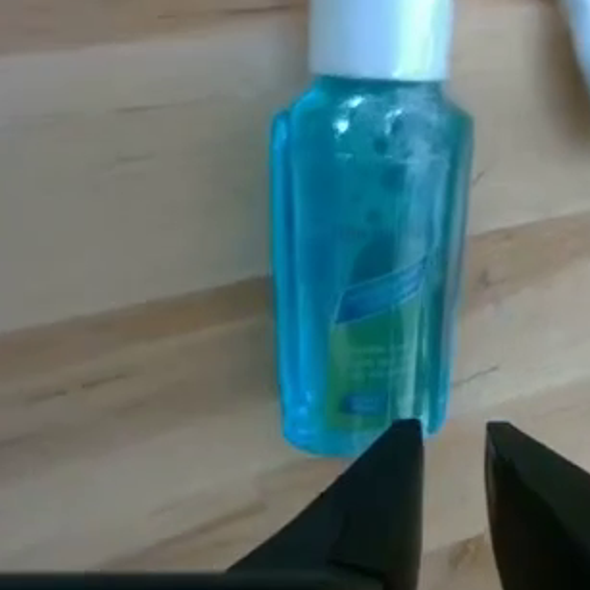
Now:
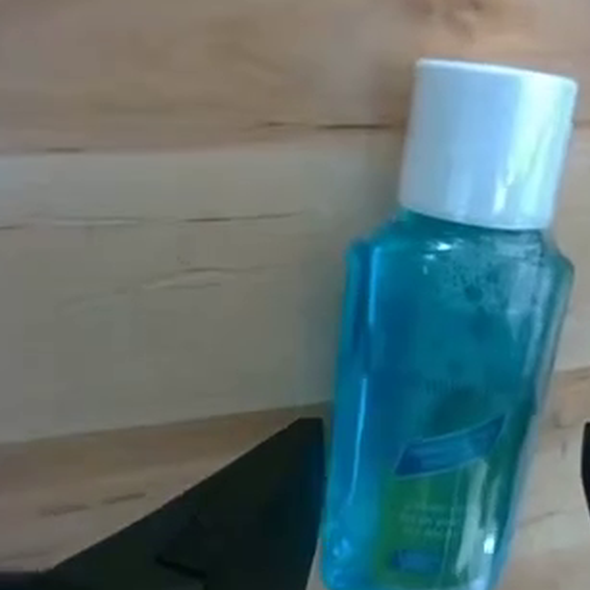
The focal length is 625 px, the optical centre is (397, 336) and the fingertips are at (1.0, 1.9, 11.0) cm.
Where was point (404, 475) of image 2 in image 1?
[343, 322]
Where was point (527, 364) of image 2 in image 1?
[438, 208]
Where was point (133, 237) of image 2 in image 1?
[71, 131]
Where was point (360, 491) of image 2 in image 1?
[308, 347]
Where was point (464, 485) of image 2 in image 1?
[398, 325]
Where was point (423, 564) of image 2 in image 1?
[371, 404]
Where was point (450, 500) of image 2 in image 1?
[387, 340]
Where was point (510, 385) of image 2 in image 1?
[425, 229]
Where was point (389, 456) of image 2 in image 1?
[327, 308]
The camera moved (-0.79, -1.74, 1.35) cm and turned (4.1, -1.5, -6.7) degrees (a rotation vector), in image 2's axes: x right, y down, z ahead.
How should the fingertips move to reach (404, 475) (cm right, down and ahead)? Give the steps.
Same point in image 1: (343, 322)
Lens distortion: small
With the camera's turn undone = (343, 322) rotated by (-4.1, 1.5, 6.7) degrees = (359, 361)
Shift in y = 361 − 475 = -114 px
Pixels from centre = 361 − 336 = 25 px
Depth = (focal length × move down − pixels from centre × move ahead) ÷ shift = (625 × (-1.74) − 25 × 1.35) ÷ (-114) = (-1087.5 − 33.75) ÷ (-114) = -1121.25 ÷ (-114) = 9.8 cm
Right of the camera = (x − centre x) × depth ÷ focal length = (404 − 397) × 9.8 ÷ 625 = 0.1 cm
Down from the camera = (y − centre y) × depth ÷ focal length = (475 − 336) × 9.8 ÷ 625 = 2.2 cm
Offset = (right, down, depth) − fingertips = (0.1, 2.2, 9.8) − (1.0, 1.9, 11.0) = (-0.9, 0.3, -1.2) cm
Between the fingers? yes
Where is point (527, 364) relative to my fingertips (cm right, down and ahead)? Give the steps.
Same point in image 1: (438, 208)
Lens distortion: small
With the camera's turn undone = (438, 208) rotated by (-4.1, 1.5, 6.7) degrees = (466, 260)
Shift in y = 260 − 364 = -104 px
Pixels from centre = 260 − 336 = -76 px
Depth = (focal length × move down − pixels from centre × move ahead) ÷ shift = (625 × (-1.74) − (-76) × 1.35) ÷ (-104) = (-1087.5 − (-102.6)) ÷ (-104) = -984.9 ÷ (-104) = 9.5 cm
Right of the camera = (x − centre x) × depth ÷ focal length = (527 − 397) × 9.5 ÷ 625 = 2.0 cm
Down from the camera = (y − centre y) × depth ÷ focal length = (364 − 336) × 9.5 ÷ 625 = 0.4 cm
Offset = (right, down, depth) − fingertips = (2.0, 0.4, 9.5) − (1.0, 1.9, 11.0) = (1.0, -1.5, -1.5) cm
Between the fingers? no
